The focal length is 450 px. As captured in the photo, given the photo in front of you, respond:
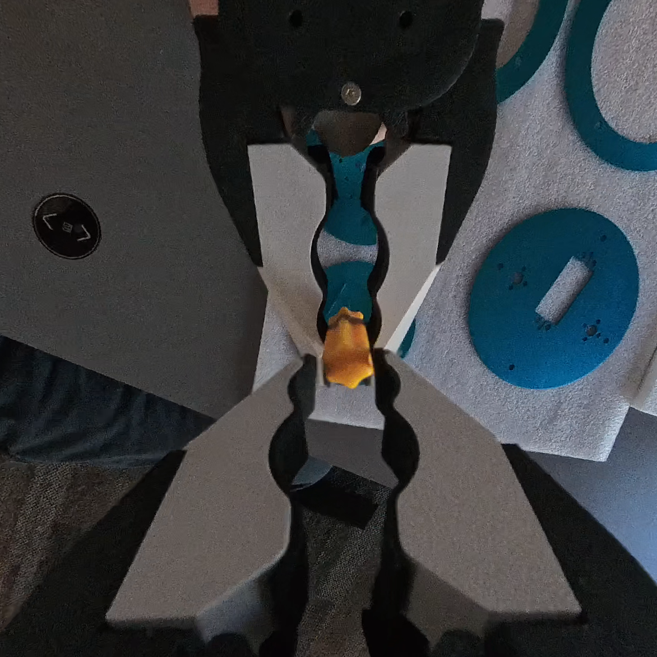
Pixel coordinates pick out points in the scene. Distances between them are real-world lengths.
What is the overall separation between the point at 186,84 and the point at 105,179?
67mm

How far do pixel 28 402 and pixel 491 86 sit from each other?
43.2cm

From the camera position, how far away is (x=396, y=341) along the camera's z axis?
0.193 meters

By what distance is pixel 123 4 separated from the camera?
0.850 ft

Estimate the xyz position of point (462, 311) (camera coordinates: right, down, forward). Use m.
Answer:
(0.090, -0.008, 0.301)

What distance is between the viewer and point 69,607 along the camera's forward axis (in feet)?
0.201

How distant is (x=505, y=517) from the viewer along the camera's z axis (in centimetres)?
7.3

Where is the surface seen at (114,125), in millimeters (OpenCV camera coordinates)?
(-113, -104, 268)

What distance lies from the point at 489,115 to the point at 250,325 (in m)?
0.186

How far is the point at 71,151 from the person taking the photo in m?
0.269

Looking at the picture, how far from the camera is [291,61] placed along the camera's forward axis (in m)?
0.143

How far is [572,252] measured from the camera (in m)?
0.298

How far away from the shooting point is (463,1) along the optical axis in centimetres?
13.7

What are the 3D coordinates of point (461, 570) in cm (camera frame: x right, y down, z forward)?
(2.1, 3.8, 6.4)

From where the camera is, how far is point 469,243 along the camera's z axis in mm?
293

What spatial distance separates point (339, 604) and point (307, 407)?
1.296 metres

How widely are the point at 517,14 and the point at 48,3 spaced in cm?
24.0
